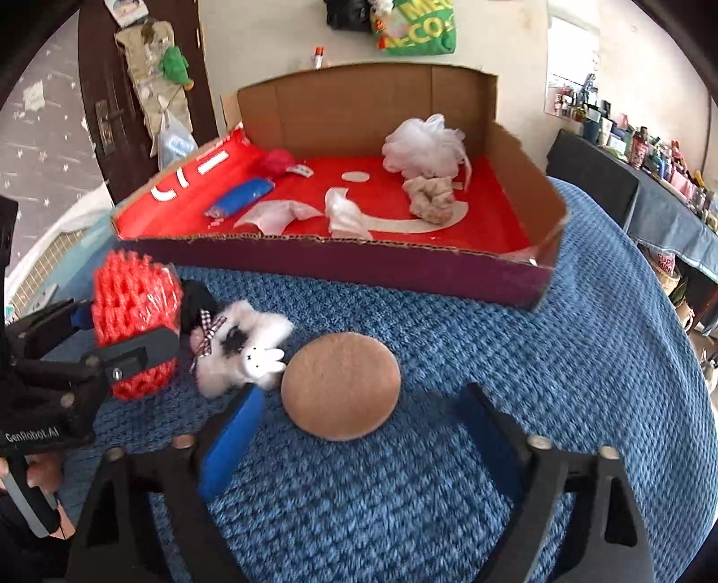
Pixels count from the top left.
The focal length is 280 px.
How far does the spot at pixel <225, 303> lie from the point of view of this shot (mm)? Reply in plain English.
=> Depth: 165 mm.
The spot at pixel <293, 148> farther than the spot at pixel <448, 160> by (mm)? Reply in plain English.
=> Roughly 104 mm farther from the camera.
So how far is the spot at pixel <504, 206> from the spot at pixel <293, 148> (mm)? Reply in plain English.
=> Best guess: 300 mm.
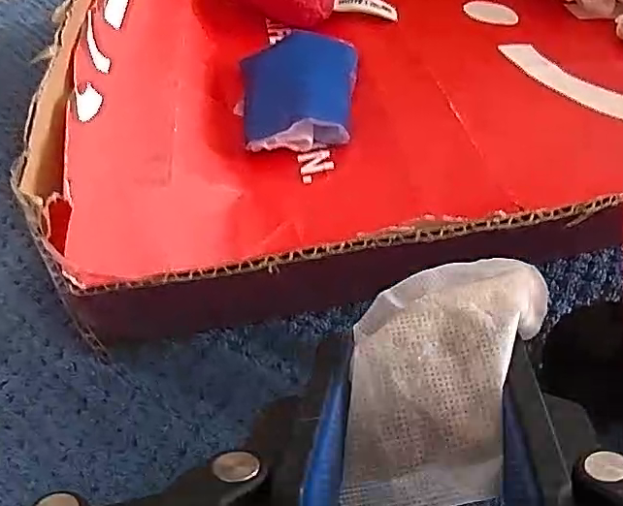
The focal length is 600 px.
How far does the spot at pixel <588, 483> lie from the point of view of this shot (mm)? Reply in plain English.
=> Depth: 71 mm.
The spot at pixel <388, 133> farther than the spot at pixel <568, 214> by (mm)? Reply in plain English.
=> Roughly 84 mm farther from the camera.
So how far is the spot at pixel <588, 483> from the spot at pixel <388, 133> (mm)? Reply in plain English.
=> Best guess: 176 mm.
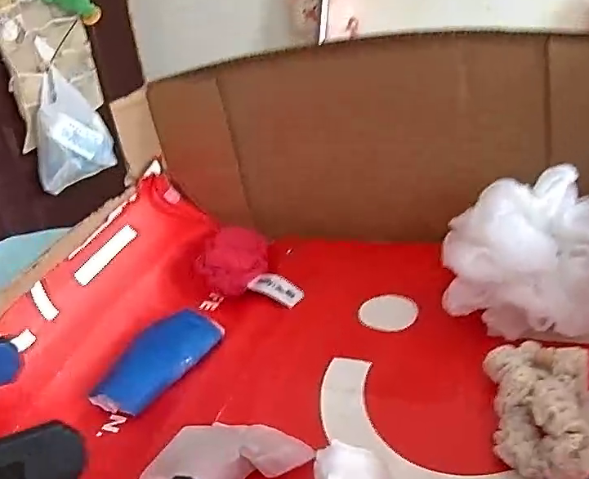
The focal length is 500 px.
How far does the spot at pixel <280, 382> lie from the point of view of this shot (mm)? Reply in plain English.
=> Depth: 232 mm.
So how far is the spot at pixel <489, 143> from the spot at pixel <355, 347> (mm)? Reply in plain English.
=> Best guess: 139 mm.
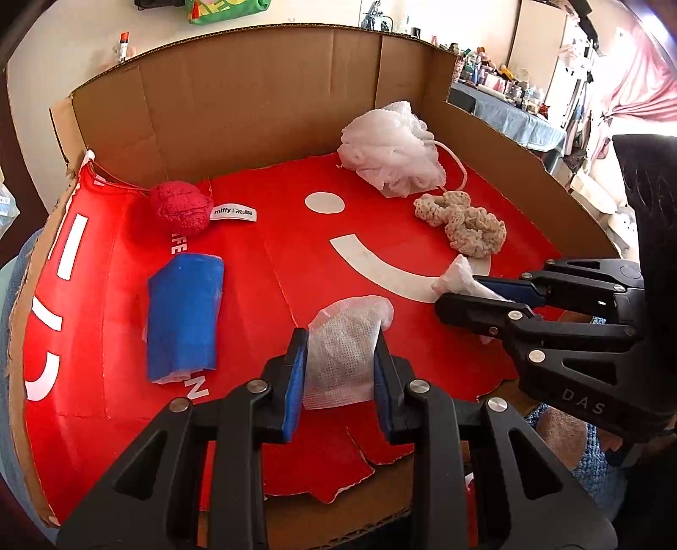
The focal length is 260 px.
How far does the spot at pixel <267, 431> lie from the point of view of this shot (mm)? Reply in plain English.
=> Depth: 63 mm.
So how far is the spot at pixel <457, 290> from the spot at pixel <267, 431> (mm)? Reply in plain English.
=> Best guess: 110 mm.
